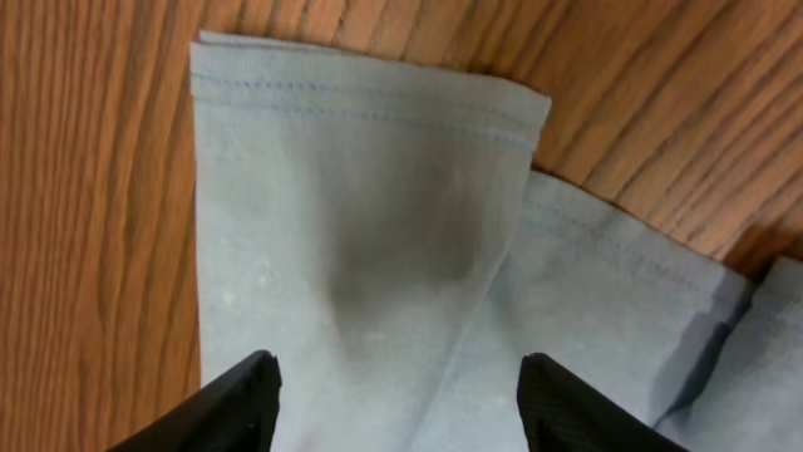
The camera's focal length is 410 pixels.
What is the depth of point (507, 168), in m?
0.118
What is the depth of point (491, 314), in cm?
13.5
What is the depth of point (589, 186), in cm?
11.6
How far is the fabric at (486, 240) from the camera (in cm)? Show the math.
True size ≈ 14.8 cm
Opposite edges: (197, 242), (669, 240)
Apparent size = sqrt((669 - 197)^2 + (242 - 240)^2) = 472 px
Distance = focal length * true size / apparent size = 410 * 14.8 / 472 = 12.9 cm
